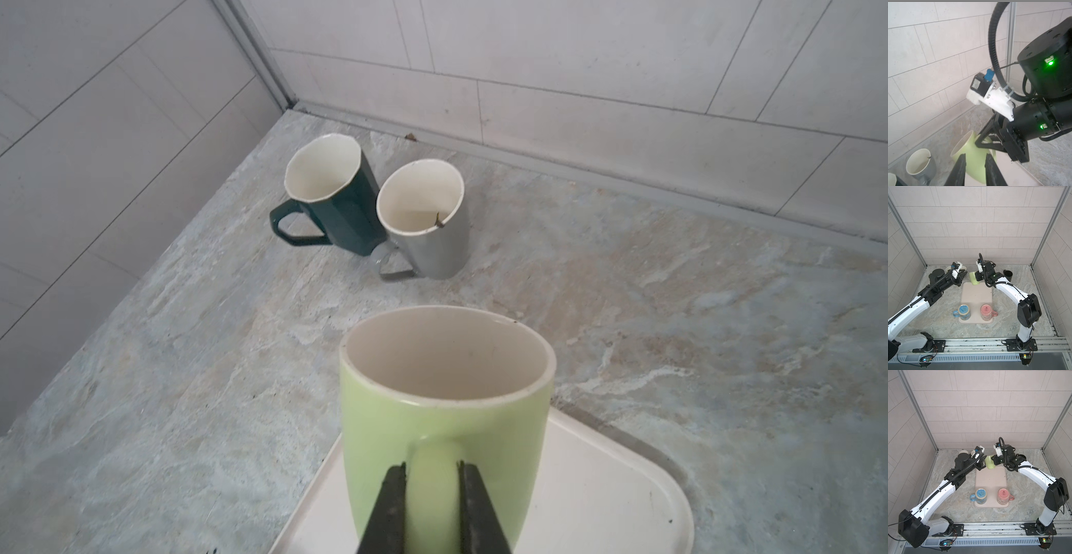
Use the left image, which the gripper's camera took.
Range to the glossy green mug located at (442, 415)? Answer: 9.7 centimeters
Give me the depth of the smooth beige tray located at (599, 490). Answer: 26.7 centimeters
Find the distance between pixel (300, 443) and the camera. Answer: 33.3 centimeters
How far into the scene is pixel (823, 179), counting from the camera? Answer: 32.3 centimeters
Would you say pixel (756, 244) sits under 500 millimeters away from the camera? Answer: yep
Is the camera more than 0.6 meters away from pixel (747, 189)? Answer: nope
